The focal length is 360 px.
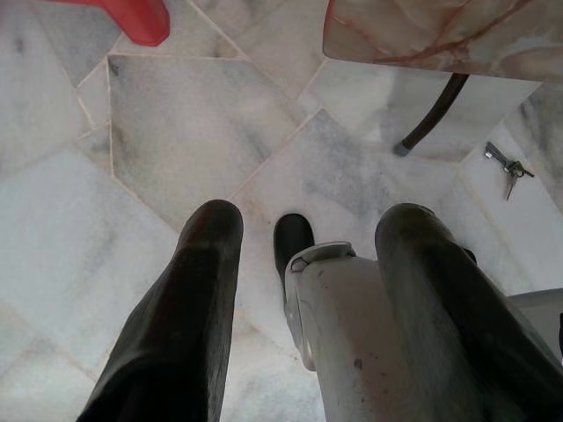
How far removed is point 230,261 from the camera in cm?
8.7

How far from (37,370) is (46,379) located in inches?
0.86

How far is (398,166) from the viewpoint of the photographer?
65.6 centimetres

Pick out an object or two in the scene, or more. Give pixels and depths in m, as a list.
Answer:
- floor [508, 163]: 0.667 m

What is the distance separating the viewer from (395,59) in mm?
362

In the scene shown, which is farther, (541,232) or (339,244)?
(541,232)

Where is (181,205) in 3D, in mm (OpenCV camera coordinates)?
(-180, -7, 635)

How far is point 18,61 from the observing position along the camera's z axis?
0.620 metres

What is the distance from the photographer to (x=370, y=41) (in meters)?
0.332

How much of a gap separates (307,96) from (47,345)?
639mm

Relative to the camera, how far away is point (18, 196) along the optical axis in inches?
24.55

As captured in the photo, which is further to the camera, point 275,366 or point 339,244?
point 275,366

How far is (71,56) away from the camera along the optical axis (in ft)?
2.047

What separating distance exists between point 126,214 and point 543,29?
2.020ft

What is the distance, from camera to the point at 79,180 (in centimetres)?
62.7

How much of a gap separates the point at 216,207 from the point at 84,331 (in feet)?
2.172

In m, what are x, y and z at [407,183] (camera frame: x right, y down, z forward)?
(0.228, -0.048, 0.658)

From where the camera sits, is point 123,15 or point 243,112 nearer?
point 123,15
